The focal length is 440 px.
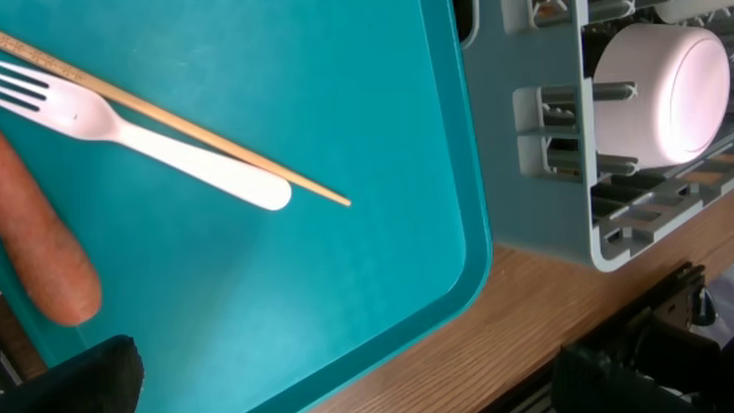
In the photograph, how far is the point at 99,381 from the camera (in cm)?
7.8

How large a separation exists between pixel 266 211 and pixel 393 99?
0.118 meters

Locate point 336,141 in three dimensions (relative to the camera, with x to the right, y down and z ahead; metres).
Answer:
(-0.020, -0.044, 0.288)

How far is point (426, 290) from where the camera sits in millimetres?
354

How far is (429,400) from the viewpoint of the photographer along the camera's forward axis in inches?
15.12

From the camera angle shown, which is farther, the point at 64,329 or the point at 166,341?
the point at 166,341

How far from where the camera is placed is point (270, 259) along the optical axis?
0.917ft

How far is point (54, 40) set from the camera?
202 mm

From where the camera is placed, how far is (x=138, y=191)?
23.2 centimetres

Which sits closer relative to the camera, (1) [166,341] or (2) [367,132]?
(1) [166,341]

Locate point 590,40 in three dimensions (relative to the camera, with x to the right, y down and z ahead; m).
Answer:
(0.176, -0.131, 0.347)

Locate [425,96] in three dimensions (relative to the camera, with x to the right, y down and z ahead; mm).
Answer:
(42, -80, 318)

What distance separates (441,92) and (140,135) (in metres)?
0.206

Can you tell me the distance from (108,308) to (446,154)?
0.820ft

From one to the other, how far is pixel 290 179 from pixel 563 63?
177 millimetres

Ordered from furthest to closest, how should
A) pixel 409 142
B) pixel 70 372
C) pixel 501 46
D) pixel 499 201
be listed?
pixel 499 201
pixel 409 142
pixel 501 46
pixel 70 372

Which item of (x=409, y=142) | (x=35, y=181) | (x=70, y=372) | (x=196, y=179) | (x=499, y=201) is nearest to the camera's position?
(x=70, y=372)

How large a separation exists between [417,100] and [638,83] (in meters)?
0.156

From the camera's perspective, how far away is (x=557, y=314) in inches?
17.80

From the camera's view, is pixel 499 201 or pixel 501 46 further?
pixel 499 201

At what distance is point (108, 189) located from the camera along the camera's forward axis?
0.738 ft

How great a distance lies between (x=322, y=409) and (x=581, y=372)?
280 millimetres

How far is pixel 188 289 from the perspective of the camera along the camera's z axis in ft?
0.841
